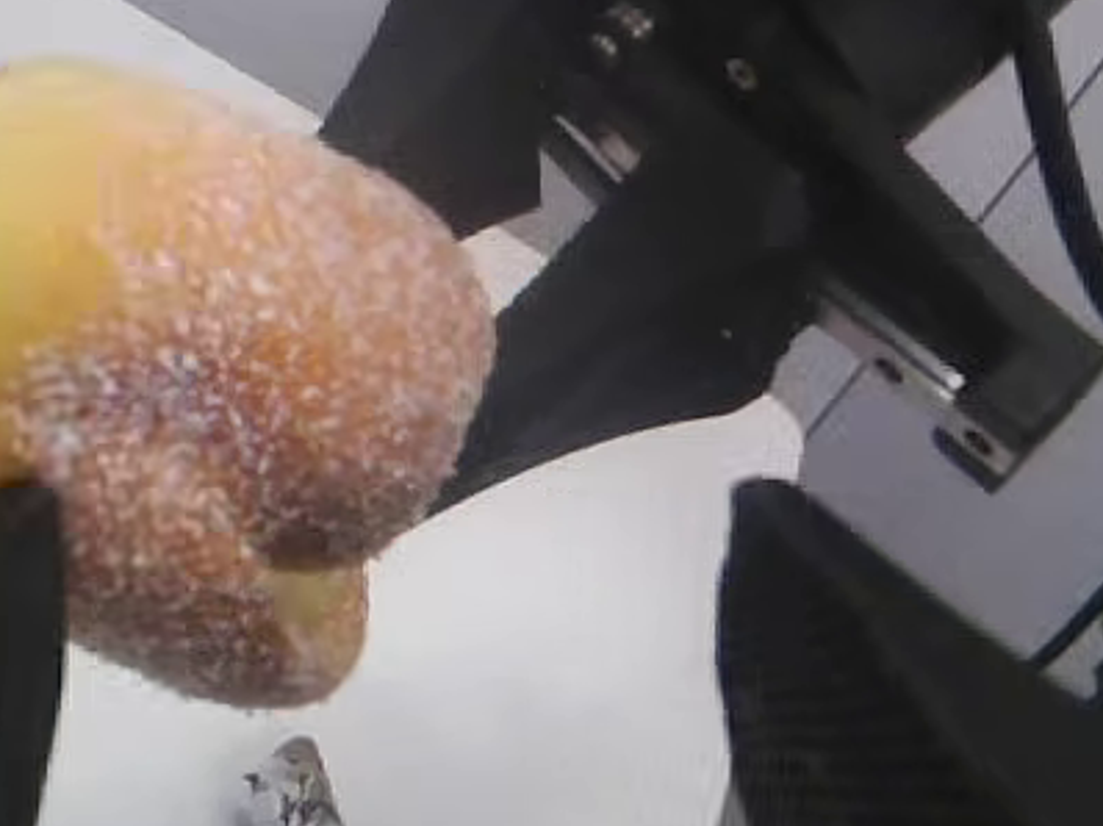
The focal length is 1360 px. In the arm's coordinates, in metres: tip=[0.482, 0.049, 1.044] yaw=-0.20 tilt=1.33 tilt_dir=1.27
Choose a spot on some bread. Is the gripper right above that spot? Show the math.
Bread: pixel (142, 350)
Where the gripper would land: (307, 708)
Error right in the picture ≈ -0.027 m
Error up in the picture ≈ 0.010 m
Picture right, in the arm's axes = (cos(yaw), sin(yaw)) = (cos(-0.20), sin(-0.20)) = (0.980, -0.199)
Picture up, in the arm's axes = (-sin(yaw), cos(yaw)) = (0.199, 0.980)
Move = error right × picture right + error up × picture up = -0.027 × (0.980, -0.199) + 0.010 × (0.199, 0.980) = (-0.024, 0.015) m
Goal = tip + move = (0.482, 0.049) + (-0.024, 0.015) = (0.458, 0.064) m
Length of the move = √((-0.024)² + 0.015²) = 0.028 m
Lined up (within 0.02 m)? 0.028 ≥ 0.02, so no
